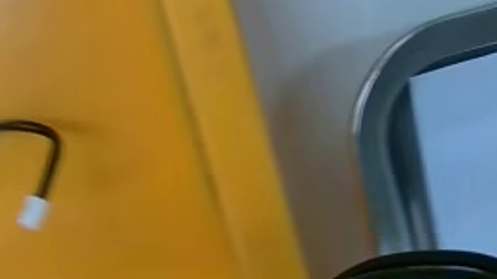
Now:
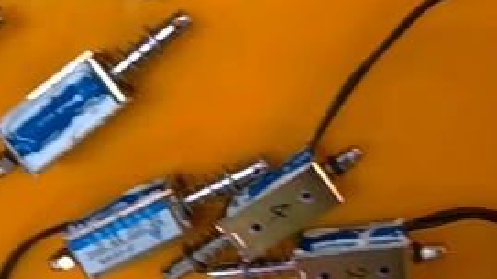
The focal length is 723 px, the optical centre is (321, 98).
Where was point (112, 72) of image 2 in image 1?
out of view
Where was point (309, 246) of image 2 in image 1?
out of view
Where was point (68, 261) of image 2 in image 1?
out of view
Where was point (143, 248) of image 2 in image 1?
out of view
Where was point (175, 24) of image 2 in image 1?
out of view
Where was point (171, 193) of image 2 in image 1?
out of view
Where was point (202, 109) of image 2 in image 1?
out of view
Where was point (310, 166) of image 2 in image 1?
out of view
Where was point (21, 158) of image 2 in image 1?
out of view
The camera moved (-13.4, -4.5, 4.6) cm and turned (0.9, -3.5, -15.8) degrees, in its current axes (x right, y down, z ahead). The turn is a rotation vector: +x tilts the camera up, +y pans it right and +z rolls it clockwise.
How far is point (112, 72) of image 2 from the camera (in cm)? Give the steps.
In image 1: out of view, so can't triangulate
Depth ≈ 16.9 cm
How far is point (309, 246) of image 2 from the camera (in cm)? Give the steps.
In image 1: out of view, so can't triangulate
Depth ≈ 18.5 cm
